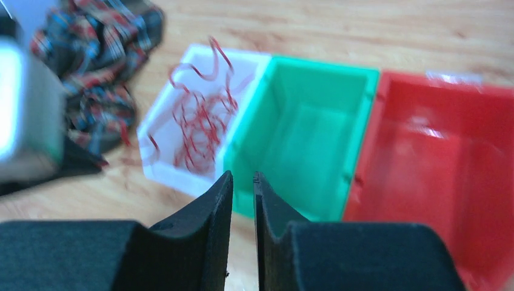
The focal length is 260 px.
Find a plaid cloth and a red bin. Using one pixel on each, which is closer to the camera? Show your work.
Plaid cloth: pixel (97, 39), depth ~ 44.1 cm
Red bin: pixel (434, 180), depth ~ 27.7 cm
Depths: 27.7 < 44.1
Answer: red bin
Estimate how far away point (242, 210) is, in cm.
27.8
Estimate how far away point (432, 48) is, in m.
0.35
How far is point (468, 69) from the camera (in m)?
0.33
